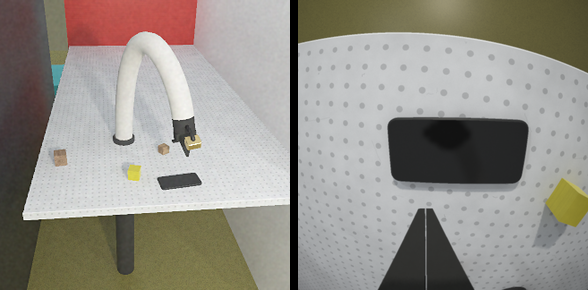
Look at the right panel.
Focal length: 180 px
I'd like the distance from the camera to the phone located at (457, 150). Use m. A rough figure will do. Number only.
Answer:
0.18
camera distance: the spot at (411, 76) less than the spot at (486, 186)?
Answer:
yes
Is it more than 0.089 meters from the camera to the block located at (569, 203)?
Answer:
yes
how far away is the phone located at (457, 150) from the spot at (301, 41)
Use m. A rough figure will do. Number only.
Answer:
1.35
